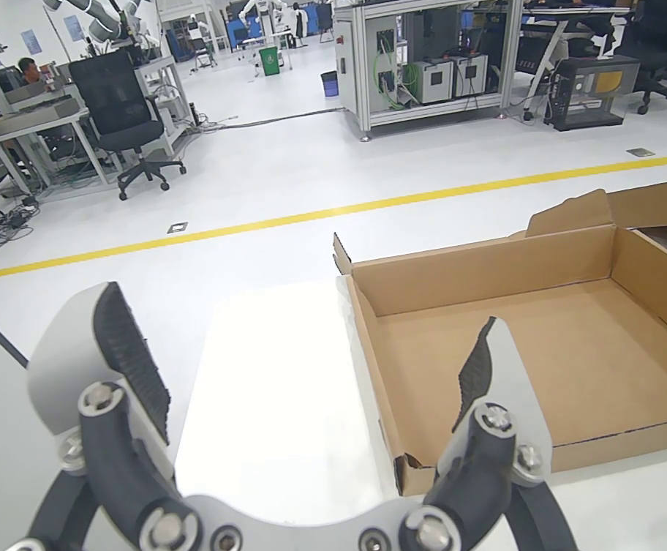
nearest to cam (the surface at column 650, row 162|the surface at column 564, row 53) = surface at column 650, row 162
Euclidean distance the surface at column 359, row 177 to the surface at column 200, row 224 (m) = 1.14
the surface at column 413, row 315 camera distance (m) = 0.43
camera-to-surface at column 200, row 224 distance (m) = 2.28
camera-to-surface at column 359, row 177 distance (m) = 2.52
